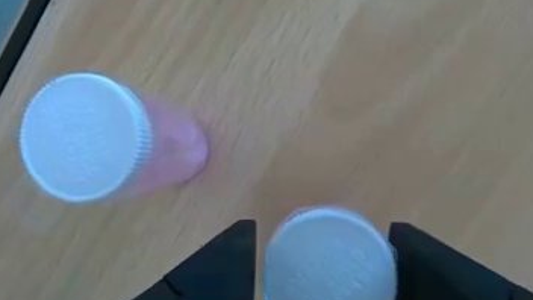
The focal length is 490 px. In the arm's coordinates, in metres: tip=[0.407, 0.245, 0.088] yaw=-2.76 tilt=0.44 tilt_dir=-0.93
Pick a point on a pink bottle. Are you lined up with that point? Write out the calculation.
Pink bottle: pixel (330, 279)
Spot straight below the gripper: (325, 245)
Gap right in the image ≈ 0.002 m
Gap up in the image ≈ -0.004 m
Image right, in the arm's axes = (cos(yaw), sin(yaw)) = (cos(-2.76), sin(-2.76)) = (-0.928, -0.372)
Image up, in the arm's axes = (-sin(yaw), cos(yaw)) = (0.372, -0.928)
Move = gap right × image right + gap up × image up = 0.002 × (-0.928, -0.372) + (-0.004) × (0.372, -0.928) = (-0.003, 0.003) m
Target = tip + move = (0.407, 0.245) + (-0.003, 0.003) = (0.404, 0.248) m
Distance to move = √((-0.003)² + 0.003²) = 0.004 m
Lined up (within 0.02 m)? 0.004 < 0.02, so yes
